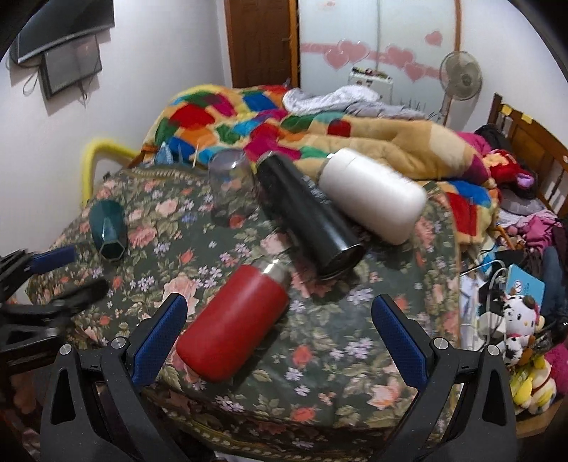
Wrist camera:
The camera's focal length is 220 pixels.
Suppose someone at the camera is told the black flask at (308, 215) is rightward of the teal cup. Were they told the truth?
yes
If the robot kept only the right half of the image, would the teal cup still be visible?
no
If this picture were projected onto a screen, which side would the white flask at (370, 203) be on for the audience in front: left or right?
right
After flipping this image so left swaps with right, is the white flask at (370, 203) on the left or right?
left
